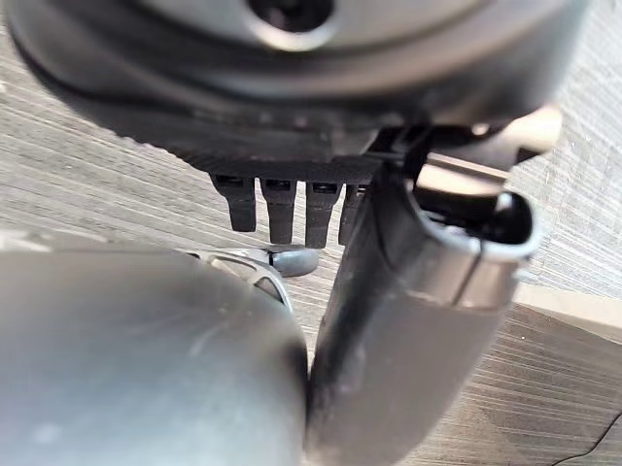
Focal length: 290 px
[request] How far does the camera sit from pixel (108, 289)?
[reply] Looks like 8.3 centimeters.
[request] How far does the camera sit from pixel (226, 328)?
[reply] Looks like 8.5 centimeters.
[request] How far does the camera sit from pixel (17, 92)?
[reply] Looks like 52.1 centimeters.
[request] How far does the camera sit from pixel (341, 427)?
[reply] Looks like 7.6 centimeters.
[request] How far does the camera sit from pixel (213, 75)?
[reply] Looks like 4.2 centimeters.
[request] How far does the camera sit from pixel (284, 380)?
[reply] Looks like 7.7 centimeters.
